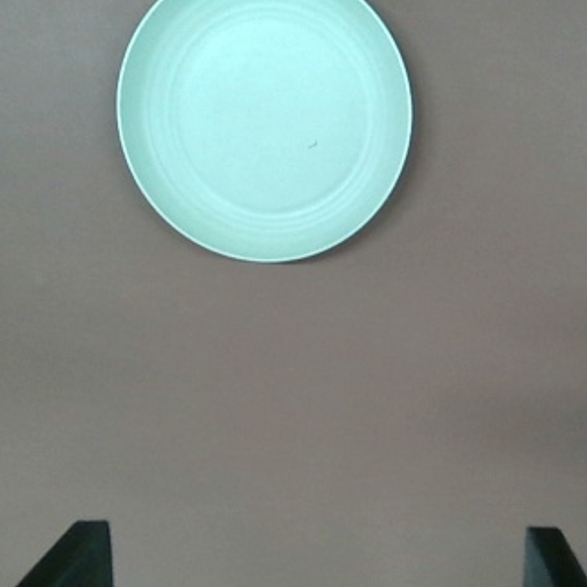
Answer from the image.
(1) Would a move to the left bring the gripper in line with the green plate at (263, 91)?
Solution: Yes.
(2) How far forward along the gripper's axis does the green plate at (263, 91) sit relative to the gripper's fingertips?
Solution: Around 40.9 centimetres.
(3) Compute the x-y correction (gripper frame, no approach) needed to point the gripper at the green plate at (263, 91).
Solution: 6.9 centimetres to the left and 16.5 centimetres up.
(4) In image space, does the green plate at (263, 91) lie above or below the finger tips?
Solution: Above.
